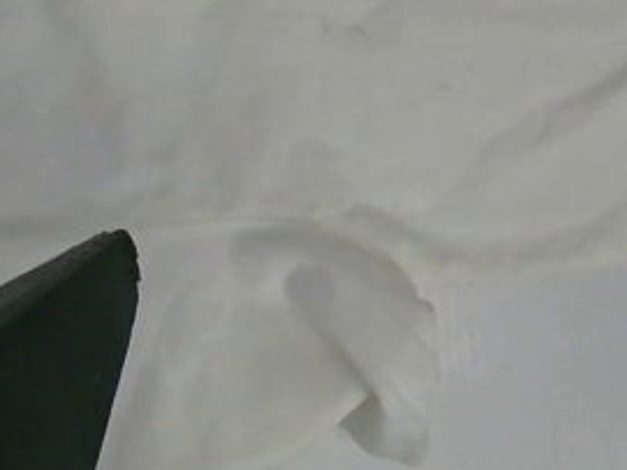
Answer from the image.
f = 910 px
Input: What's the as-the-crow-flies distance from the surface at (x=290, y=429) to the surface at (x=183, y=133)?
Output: 127 mm.
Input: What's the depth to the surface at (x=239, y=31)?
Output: 336 mm.
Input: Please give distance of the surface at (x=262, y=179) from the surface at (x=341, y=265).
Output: 46 mm.
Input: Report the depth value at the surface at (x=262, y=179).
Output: 350 mm.
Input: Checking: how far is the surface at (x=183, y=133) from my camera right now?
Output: 339 mm.
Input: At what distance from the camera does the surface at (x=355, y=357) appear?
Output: 373 mm.
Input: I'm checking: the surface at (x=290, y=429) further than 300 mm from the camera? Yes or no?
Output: Yes.
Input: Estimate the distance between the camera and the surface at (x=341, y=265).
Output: 360 mm.
